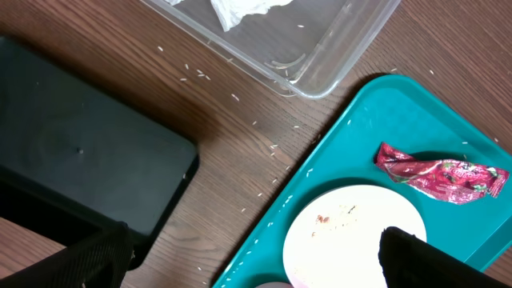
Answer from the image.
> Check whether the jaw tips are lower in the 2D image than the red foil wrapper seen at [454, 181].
yes
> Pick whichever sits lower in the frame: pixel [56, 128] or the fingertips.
the fingertips
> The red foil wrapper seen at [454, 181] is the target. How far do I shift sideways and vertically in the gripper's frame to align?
23.2cm to the right; 10.0cm down
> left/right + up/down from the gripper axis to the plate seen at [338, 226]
10.7cm to the right; 17.4cm down
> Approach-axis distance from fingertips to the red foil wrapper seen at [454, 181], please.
18.3cm
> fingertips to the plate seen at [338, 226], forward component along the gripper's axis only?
18.7cm
